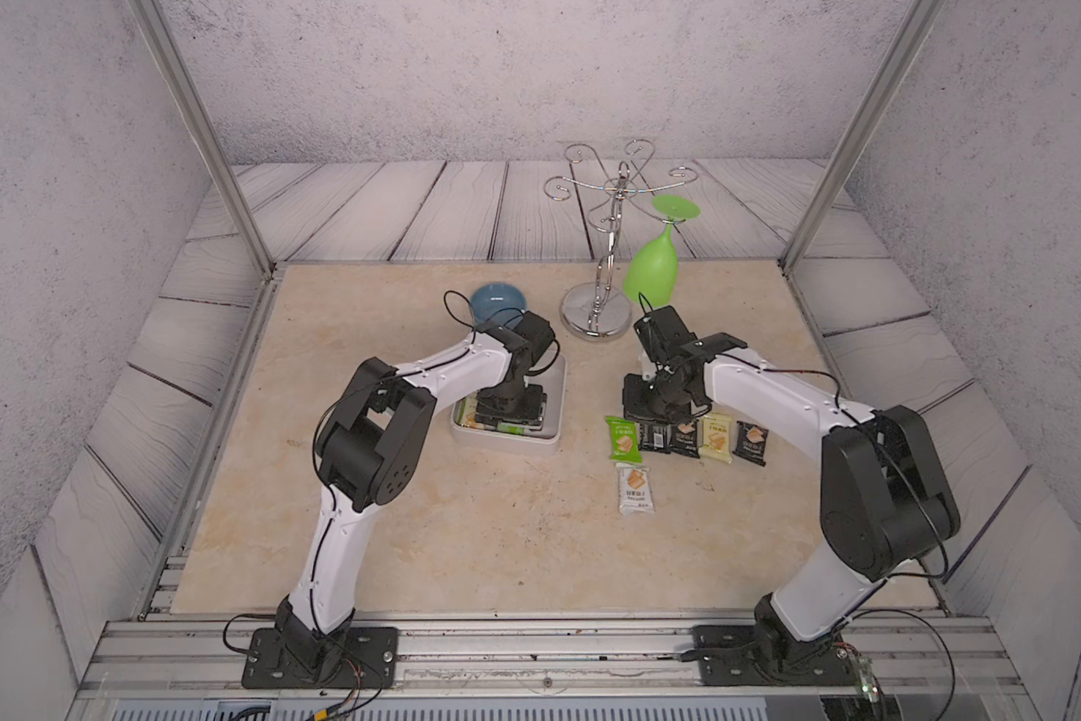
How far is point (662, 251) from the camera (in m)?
0.884
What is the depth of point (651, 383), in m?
0.798
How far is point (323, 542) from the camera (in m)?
0.602
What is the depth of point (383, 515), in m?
0.879
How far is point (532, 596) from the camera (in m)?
0.804
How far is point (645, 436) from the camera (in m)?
0.949
